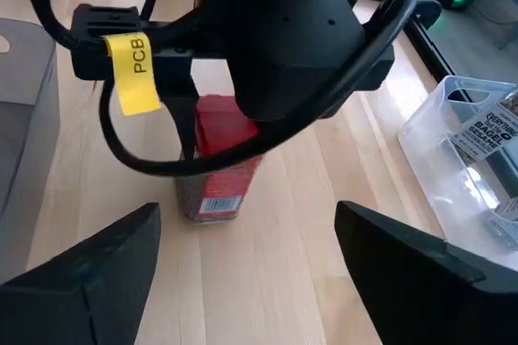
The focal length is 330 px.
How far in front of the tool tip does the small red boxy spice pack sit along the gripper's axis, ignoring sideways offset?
11.6 cm
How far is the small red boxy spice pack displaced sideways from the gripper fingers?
1.4 cm left
